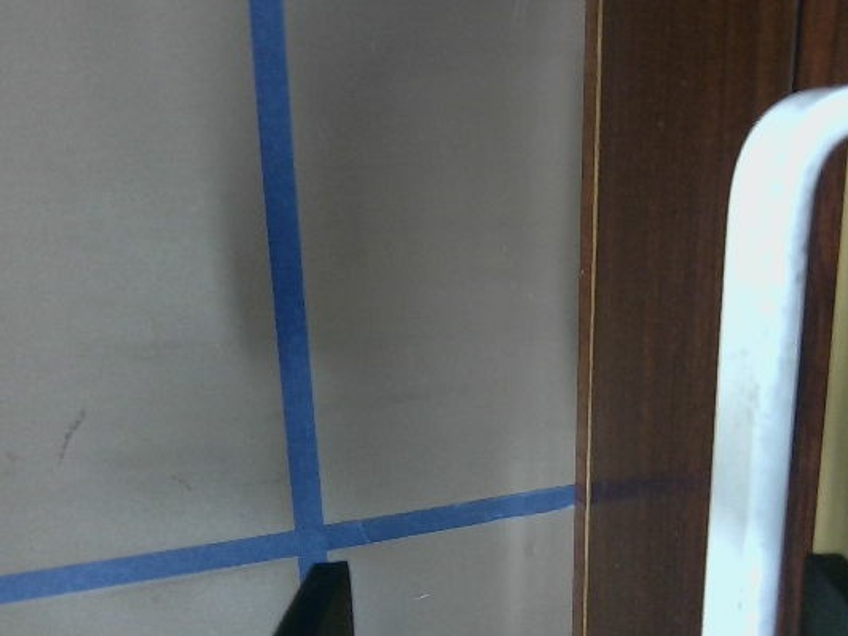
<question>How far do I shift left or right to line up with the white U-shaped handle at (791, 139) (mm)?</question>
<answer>31 mm to the right.</answer>
